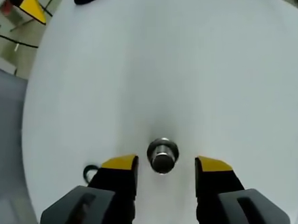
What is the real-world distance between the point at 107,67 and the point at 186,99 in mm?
116

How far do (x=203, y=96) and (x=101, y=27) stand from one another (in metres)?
0.19

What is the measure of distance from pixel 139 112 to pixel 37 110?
0.18 meters

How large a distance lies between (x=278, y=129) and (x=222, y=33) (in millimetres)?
178

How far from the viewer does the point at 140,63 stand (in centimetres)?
18.5

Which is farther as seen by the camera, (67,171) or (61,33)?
(61,33)

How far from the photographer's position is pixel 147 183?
163mm

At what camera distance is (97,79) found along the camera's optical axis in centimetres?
18.7

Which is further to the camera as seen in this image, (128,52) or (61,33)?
(61,33)

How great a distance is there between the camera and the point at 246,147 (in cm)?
15.7

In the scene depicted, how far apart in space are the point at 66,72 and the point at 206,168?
8.74 inches

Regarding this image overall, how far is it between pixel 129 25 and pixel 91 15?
9.0 cm

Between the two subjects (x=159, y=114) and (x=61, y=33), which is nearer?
(x=159, y=114)

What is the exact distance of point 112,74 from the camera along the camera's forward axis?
0.19m

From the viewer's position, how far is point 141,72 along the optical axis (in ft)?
0.60

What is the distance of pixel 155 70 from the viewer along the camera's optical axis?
18.2 centimetres

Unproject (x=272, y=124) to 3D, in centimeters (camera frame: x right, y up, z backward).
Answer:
(18.2, -2.5, -15.6)

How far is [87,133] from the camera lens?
178 millimetres

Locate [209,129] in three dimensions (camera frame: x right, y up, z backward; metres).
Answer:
(0.074, -0.023, -0.165)

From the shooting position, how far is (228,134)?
162 millimetres

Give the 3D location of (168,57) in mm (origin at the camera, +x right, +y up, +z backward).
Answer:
(26, 73, -183)
